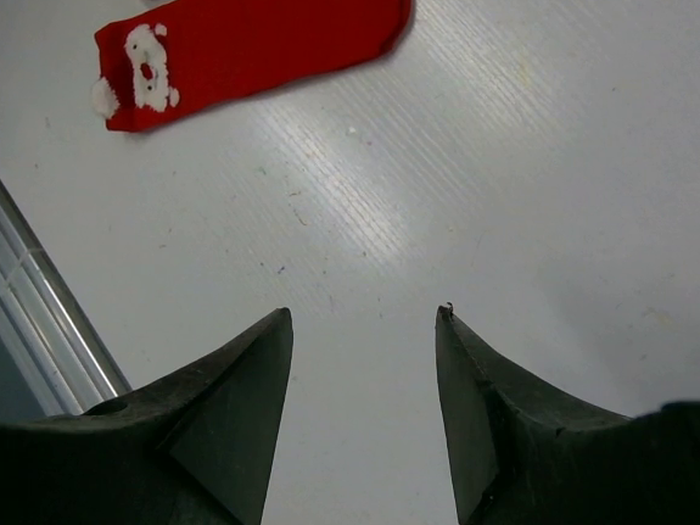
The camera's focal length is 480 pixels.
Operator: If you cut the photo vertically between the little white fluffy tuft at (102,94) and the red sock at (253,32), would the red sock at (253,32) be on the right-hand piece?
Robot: yes
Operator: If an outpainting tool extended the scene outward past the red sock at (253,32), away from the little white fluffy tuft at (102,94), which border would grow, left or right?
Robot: right
